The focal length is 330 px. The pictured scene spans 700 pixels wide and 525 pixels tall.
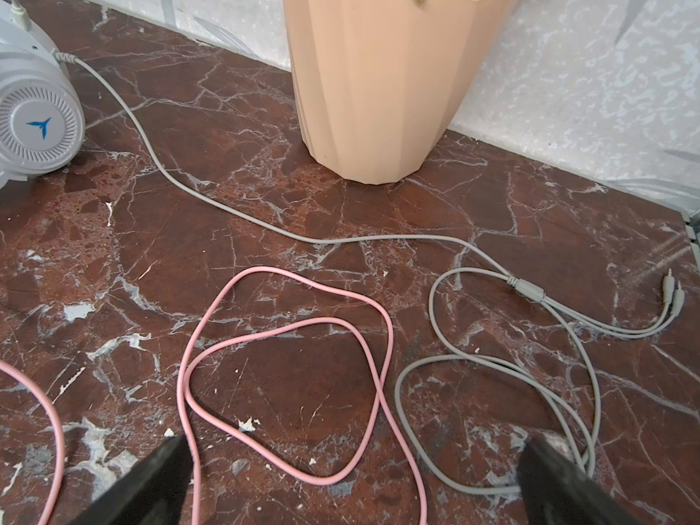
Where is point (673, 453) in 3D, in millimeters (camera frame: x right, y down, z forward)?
(265, 146, 274)

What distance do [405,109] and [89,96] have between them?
0.361 meters

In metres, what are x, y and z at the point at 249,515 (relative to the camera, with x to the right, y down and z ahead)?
(-0.063, 0.150, 0.214)

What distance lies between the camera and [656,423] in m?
0.284

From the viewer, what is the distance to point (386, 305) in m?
0.303

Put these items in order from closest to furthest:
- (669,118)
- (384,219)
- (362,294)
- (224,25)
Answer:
(362,294) → (384,219) → (669,118) → (224,25)

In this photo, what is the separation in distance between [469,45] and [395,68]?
5.5 cm

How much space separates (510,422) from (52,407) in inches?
12.66

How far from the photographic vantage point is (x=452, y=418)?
26.2cm

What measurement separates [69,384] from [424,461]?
0.257 m

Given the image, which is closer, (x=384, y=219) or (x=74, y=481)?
(x=74, y=481)

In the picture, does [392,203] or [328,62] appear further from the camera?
[392,203]

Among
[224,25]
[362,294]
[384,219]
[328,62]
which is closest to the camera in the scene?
[328,62]

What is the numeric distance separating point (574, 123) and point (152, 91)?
0.530 m

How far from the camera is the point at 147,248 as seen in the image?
0.973 ft

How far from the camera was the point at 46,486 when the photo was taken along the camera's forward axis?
207 mm

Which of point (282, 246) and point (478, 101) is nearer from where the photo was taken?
point (282, 246)

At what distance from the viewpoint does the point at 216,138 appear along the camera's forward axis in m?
0.377

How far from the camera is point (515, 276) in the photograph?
342 mm

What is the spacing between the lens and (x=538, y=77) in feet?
1.350

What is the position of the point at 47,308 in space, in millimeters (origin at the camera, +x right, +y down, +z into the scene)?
(-233, 33, 259)

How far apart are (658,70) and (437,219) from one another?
29.2 centimetres

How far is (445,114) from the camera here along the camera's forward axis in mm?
305
